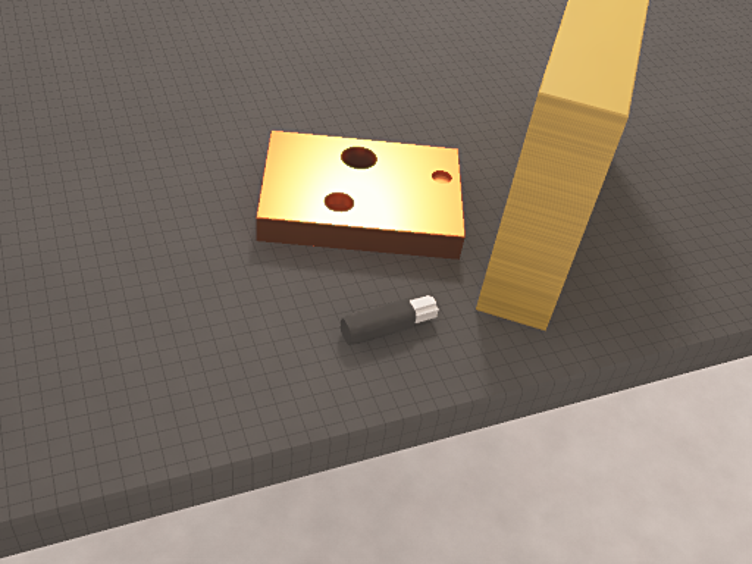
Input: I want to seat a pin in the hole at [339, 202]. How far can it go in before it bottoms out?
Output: 1.0 cm.
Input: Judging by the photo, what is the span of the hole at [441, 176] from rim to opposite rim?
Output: 1.4 cm.
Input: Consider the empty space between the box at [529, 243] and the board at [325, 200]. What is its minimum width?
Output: 1.9 cm.
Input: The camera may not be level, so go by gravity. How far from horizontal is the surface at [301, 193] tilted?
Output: 0 deg.
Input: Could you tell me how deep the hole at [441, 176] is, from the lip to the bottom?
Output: 0.4 cm.
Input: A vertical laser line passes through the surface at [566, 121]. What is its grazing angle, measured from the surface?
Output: 0 deg.
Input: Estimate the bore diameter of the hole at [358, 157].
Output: 2.4 cm.
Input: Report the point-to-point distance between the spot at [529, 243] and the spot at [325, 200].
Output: 13.9 cm.
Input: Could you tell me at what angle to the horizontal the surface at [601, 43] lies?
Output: 0 deg.
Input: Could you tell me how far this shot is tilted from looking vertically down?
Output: 44 deg.
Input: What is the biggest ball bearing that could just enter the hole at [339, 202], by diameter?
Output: 1.9 cm.
